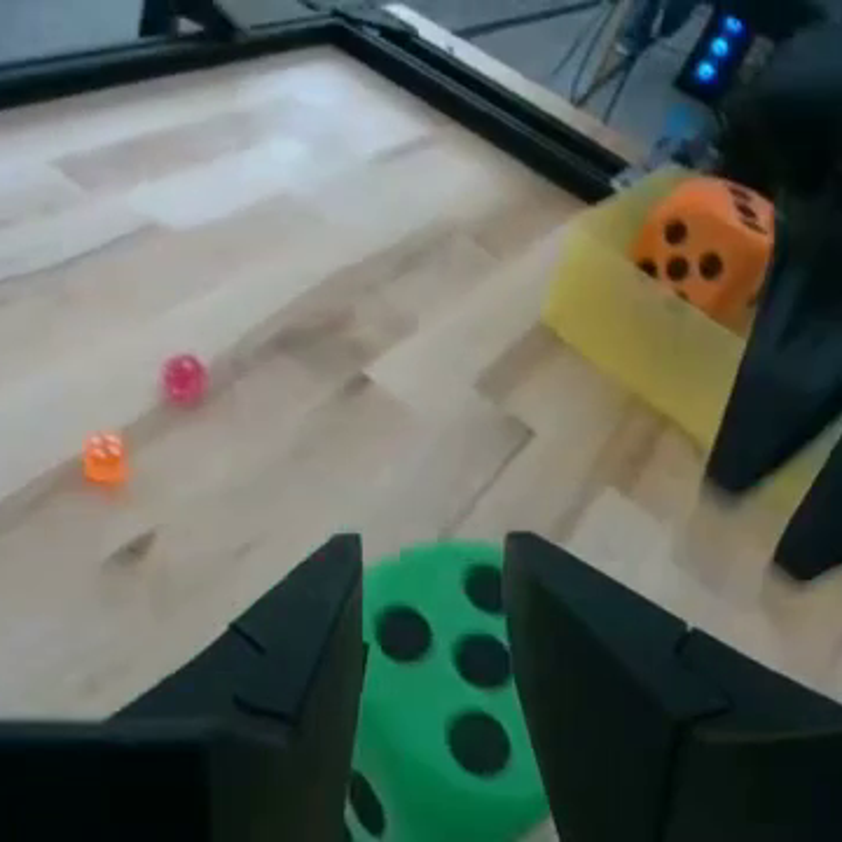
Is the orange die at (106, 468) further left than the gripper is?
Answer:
Yep
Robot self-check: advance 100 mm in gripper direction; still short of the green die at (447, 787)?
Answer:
Nope
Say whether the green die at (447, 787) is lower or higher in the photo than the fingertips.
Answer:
Lower
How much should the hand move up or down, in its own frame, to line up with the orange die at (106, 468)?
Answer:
Down 60 mm
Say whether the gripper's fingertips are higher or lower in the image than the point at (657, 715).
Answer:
Higher
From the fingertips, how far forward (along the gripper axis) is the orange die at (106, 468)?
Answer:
175 mm
